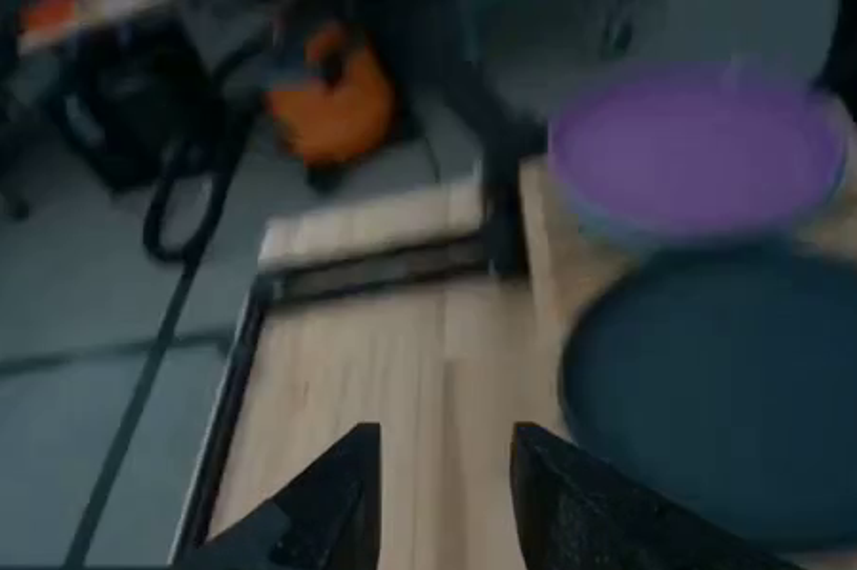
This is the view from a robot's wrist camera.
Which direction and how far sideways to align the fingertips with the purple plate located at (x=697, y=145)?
The lateral move that lines the hand up with the purple plate located at (x=697, y=145) is 20.5 cm to the right.

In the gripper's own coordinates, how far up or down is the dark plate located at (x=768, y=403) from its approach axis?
The up/down offset of the dark plate located at (x=768, y=403) from the tool axis, in the tool frame, is 8.4 cm down.

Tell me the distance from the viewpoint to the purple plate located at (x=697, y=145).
From the lens, the purple plate located at (x=697, y=145) is about 44.8 cm away.

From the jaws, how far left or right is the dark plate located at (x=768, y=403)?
Measured sideways from the fingers, the position of the dark plate located at (x=768, y=403) is 18.6 cm to the right.

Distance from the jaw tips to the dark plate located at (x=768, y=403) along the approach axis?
To be level with the dark plate located at (x=768, y=403), the gripper must still advance 20.3 cm.

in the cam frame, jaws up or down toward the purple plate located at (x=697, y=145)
To aim directly at the purple plate located at (x=697, y=145), the end effector must shift, in its own camera frame, up.

